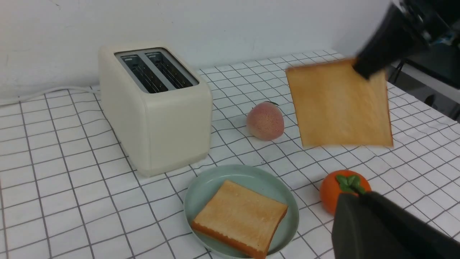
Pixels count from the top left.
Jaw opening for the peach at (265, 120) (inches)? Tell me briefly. Close to 3.0 in.
